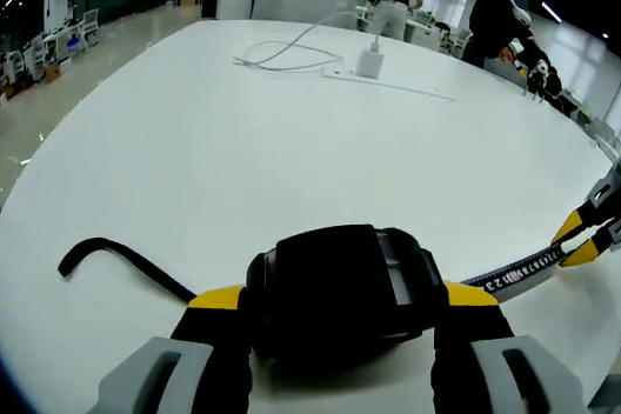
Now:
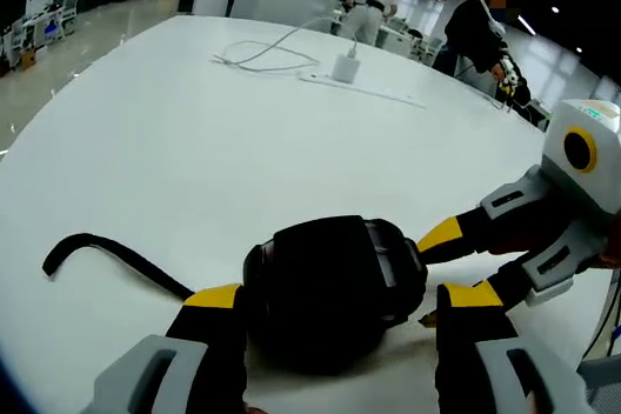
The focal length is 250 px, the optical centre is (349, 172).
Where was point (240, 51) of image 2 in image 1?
[261, 51]
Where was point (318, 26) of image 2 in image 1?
[338, 22]
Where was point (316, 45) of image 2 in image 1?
[338, 41]
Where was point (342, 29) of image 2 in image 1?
[369, 26]
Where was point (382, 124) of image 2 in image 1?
[409, 118]
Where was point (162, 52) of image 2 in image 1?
[182, 57]
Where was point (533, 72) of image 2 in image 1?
[562, 61]
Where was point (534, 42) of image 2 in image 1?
[561, 30]
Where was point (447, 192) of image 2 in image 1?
[478, 189]
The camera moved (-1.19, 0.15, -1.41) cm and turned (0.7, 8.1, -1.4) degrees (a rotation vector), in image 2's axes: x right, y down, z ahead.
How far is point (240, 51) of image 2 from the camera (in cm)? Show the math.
Same point in image 1: (261, 51)
Lens distortion: too large to triangulate
Depth by eye ≈ 45.5 cm
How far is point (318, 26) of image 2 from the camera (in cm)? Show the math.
Same point in image 1: (338, 22)
Lens distortion: too large to triangulate
Depth by eye ≈ 96.2 cm
